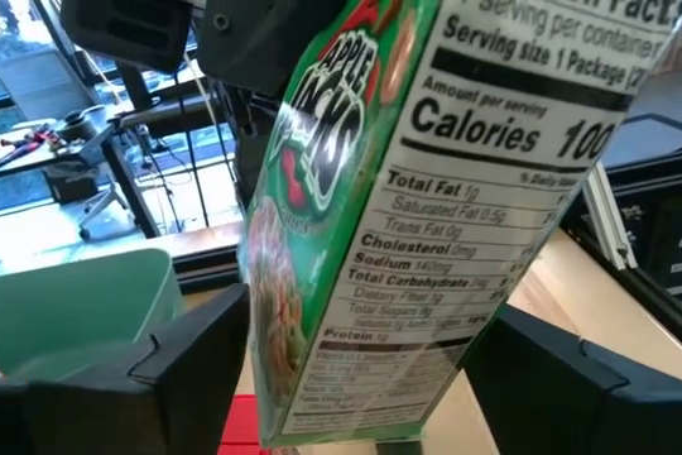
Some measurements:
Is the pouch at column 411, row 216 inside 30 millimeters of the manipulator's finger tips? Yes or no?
No

